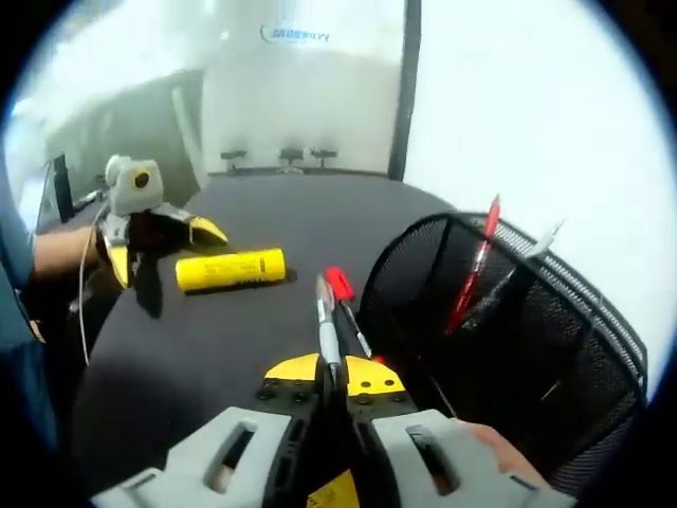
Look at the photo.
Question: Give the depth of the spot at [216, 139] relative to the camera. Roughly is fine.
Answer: 631 mm

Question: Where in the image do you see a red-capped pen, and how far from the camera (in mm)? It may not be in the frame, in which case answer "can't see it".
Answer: [342, 288], 212 mm

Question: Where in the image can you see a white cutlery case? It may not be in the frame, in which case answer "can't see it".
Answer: can't see it

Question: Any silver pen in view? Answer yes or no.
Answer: yes

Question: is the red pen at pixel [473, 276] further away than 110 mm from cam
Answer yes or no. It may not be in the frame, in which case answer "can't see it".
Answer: yes

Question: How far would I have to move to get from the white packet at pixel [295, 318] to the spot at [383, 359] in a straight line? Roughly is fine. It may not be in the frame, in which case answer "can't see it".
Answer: can't see it

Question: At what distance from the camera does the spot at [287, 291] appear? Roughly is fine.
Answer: 213 mm

